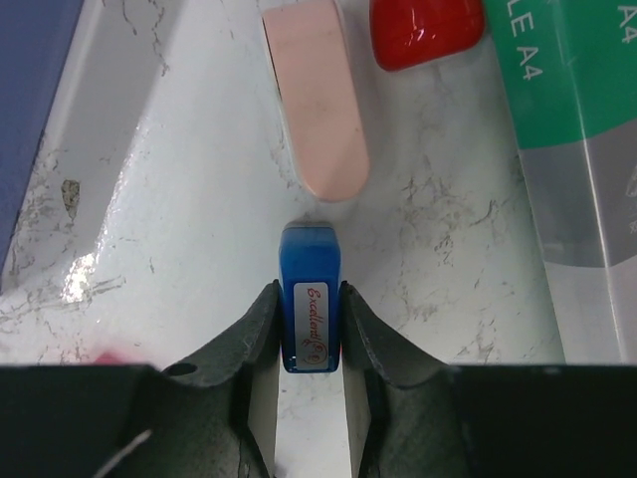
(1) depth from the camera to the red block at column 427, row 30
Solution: 116 millimeters
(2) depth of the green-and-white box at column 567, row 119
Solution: 112 millimeters
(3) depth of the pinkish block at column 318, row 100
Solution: 114 millimeters
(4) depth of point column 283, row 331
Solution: 120 millimeters
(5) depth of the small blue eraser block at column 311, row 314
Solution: 116 millimeters
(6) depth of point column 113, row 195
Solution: 153 millimeters
